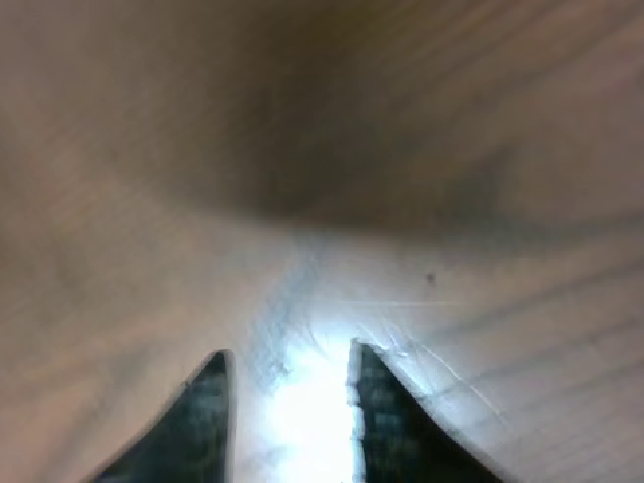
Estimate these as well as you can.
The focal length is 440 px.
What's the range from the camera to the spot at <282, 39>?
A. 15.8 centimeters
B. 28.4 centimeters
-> A.
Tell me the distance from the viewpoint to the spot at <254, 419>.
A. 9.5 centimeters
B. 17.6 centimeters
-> B.
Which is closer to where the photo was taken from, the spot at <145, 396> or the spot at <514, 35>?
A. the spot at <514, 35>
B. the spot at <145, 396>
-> A.
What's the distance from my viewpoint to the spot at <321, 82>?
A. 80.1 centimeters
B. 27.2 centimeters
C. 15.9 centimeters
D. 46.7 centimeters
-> C.
